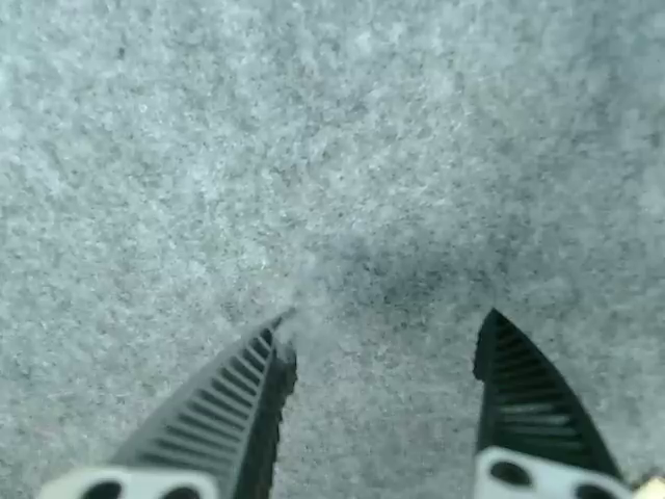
What is the true 3D distance from pixel x=531, y=378 to pixel x=113, y=317? Give it in cm. A rough figure will do.
Answer: 13 centimetres
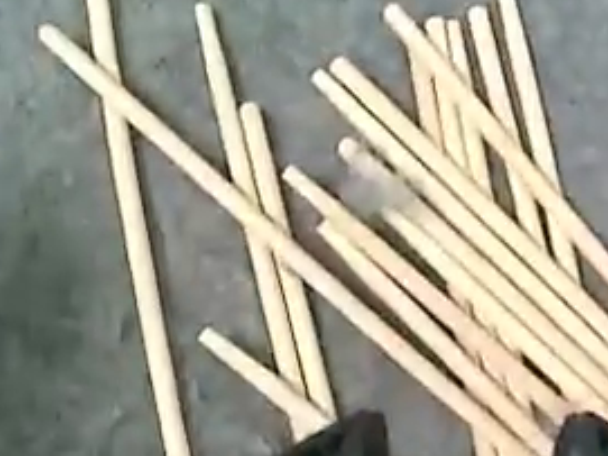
What is the true 3D distance from pixel x=77, y=3 to pixel x=348, y=356? Give it in cm. A rough figure will do.
Answer: 13 centimetres
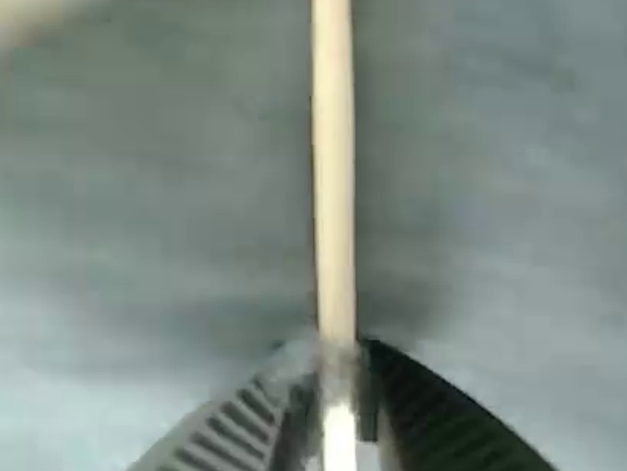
What is the true 3D distance from pixel x=29, y=217 to pixel x=57, y=461? Give it in cm. A rough figure will do.
Answer: 5 centimetres
